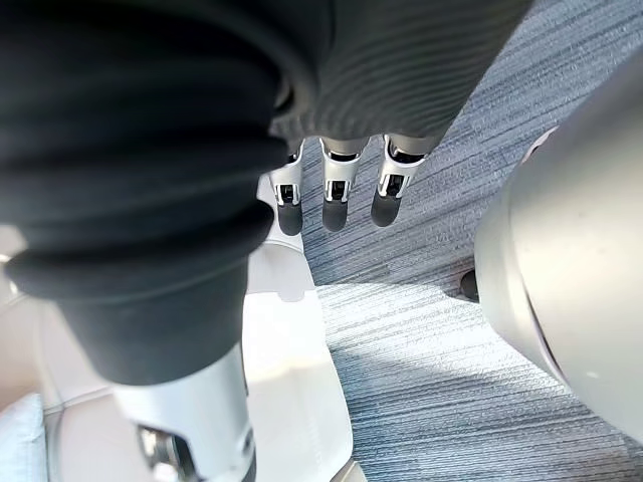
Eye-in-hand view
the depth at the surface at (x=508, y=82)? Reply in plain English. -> The surface at (x=508, y=82) sits about 0.529 meters away.
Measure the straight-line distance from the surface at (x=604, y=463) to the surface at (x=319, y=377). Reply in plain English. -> That's roughly 0.437 meters.
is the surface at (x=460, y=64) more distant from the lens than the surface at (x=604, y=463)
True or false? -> False.
